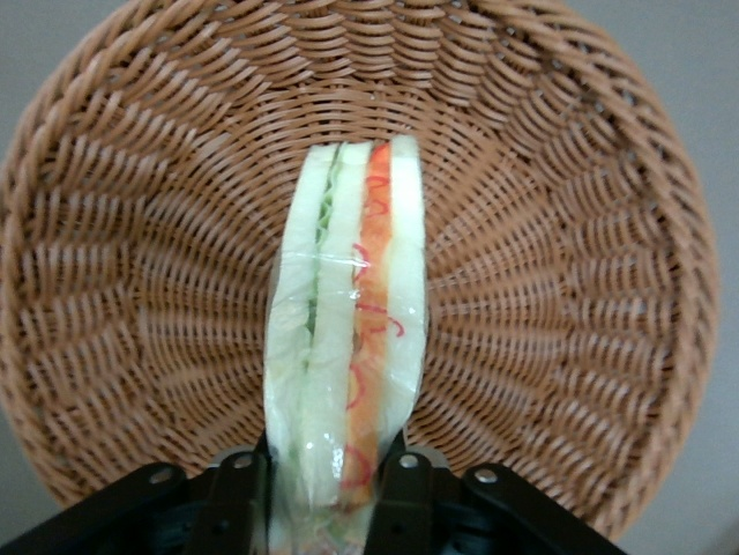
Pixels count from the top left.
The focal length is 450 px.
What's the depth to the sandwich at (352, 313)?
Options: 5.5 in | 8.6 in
5.5 in
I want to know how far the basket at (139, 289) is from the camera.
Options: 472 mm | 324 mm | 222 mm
222 mm
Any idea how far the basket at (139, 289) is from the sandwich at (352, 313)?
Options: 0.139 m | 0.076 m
0.139 m
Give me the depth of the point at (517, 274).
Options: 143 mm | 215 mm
215 mm
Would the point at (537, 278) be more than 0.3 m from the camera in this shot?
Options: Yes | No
No
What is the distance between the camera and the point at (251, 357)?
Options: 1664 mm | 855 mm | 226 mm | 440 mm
226 mm
